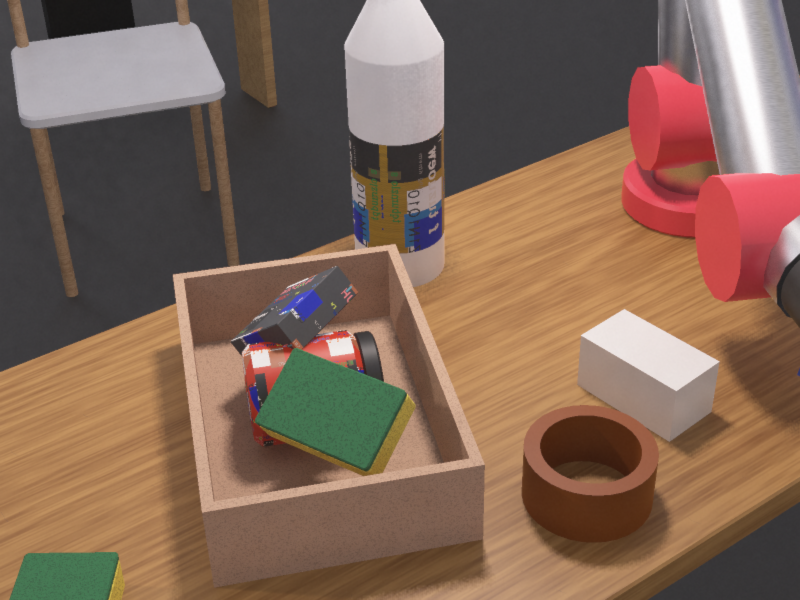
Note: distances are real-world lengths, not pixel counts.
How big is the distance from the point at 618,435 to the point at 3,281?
2.24m

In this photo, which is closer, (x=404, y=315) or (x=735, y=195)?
(x=735, y=195)

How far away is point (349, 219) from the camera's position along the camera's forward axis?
10.139ft

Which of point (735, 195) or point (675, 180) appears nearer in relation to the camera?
point (735, 195)

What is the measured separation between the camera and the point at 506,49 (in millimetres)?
3921

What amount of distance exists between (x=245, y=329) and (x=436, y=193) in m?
0.24

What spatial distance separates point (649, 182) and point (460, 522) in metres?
0.52

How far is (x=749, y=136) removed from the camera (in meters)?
1.01

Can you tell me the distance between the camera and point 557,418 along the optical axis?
95.1 cm

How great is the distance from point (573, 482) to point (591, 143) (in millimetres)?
619

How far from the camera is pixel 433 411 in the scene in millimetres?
993

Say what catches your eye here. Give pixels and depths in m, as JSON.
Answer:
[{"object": "block", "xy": [647, 374], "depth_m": 0.985}]

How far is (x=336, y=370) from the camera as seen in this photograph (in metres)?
0.91

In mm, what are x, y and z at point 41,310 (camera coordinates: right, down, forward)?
(-816, 24, 2796)

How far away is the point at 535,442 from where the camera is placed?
92.9 centimetres

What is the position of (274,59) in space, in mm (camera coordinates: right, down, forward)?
(-398, -763, 3899)

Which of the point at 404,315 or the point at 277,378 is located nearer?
the point at 277,378

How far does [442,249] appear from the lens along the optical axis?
119.6cm
